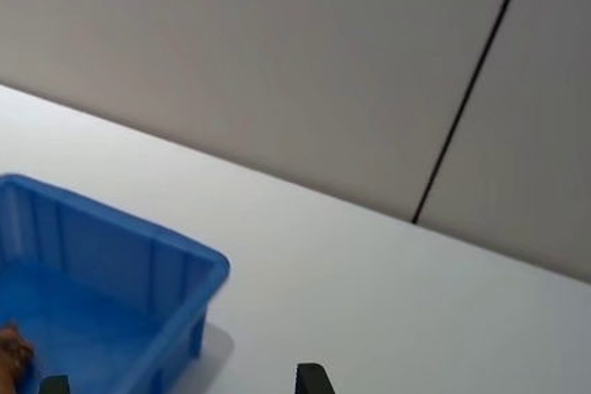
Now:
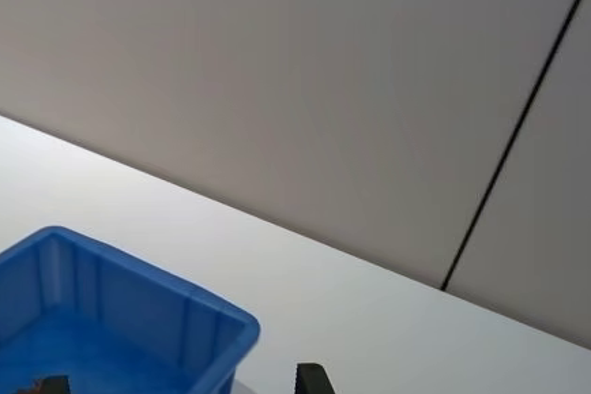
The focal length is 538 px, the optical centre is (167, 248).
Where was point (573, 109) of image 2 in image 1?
[538, 27]
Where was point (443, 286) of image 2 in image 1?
[414, 219]
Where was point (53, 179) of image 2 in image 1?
[7, 128]
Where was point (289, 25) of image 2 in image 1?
out of view
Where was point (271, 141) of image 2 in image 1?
[233, 76]
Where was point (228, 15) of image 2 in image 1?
out of view
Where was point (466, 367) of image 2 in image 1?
[434, 295]
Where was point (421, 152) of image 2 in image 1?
[386, 80]
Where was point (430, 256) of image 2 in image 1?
[399, 191]
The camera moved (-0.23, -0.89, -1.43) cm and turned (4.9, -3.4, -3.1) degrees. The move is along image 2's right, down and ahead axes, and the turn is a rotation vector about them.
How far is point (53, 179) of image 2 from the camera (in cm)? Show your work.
Match in image 1: (7, 128)
Lens distortion: small
Without the rotation = (7, 128) rotated by (-4.9, 3.4, 3.1) degrees = (49, 170)
Disparity in y = 170 - 179 = -9 px, too small to triangulate
Depth ~ 59.4 cm
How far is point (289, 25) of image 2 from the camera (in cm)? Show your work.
Match in image 1: out of view, so can't triangulate
Depth ~ 46.5 cm
